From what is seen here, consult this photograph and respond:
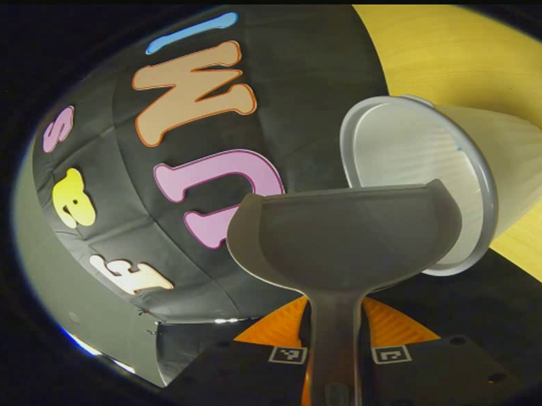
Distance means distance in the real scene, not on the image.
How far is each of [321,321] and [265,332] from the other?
0.031 meters

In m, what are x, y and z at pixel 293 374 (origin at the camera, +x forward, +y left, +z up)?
(0.053, -0.001, -0.066)

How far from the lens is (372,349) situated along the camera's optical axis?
58 millimetres

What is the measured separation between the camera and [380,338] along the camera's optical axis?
7.1 cm

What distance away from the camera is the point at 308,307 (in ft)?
0.361

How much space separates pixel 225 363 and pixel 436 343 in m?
0.085

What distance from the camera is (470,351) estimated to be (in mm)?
35

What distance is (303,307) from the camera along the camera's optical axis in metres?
0.112

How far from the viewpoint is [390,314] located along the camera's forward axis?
91 mm

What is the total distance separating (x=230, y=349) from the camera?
0.071 metres

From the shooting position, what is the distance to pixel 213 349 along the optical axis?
2.77 inches

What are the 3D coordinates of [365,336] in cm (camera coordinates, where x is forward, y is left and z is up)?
(7.5, -3.8, -7.0)
